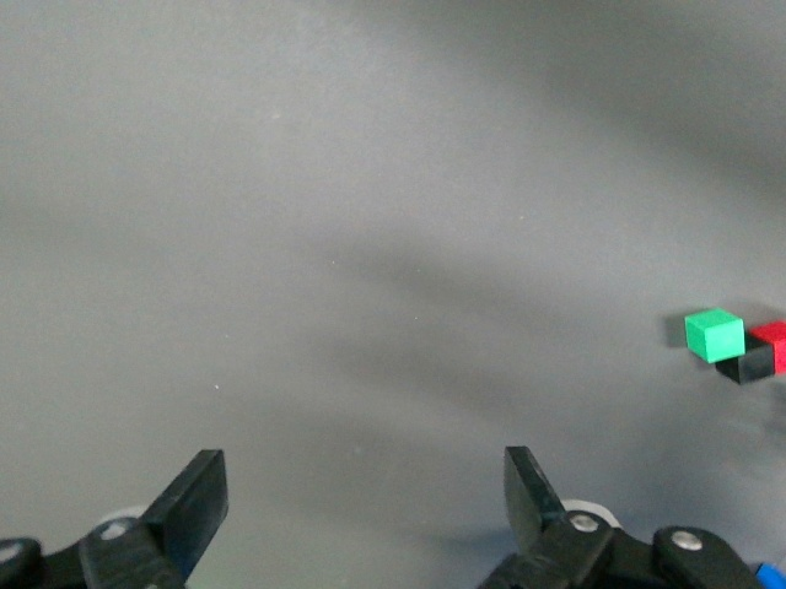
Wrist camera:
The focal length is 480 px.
[INFO] the green cube at (714, 331) camera range (mm): 439
[INFO] the green cube at (714, 331) sideways distance from gripper (mm; count right as positive): 305
